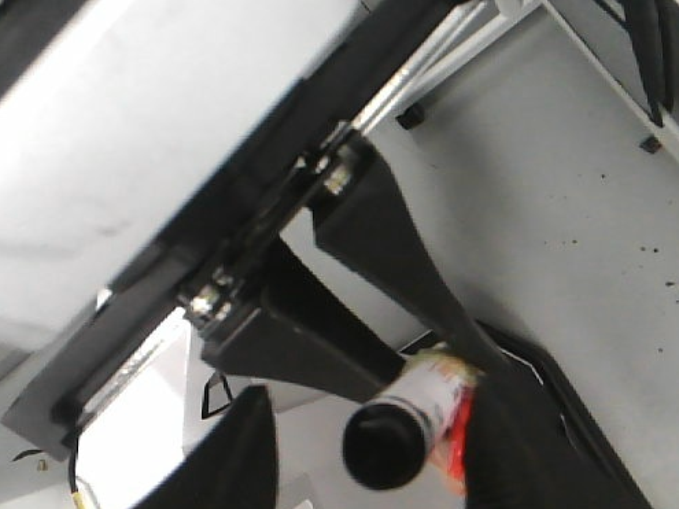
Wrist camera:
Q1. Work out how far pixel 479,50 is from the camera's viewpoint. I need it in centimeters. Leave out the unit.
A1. 117.6

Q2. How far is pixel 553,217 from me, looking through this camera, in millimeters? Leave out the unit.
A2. 1102

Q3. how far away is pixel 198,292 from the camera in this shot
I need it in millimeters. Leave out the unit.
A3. 153

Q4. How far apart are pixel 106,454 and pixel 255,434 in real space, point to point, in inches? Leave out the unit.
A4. 21.7

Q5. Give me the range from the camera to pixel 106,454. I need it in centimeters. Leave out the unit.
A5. 59.4

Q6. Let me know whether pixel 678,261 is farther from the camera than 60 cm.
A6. yes

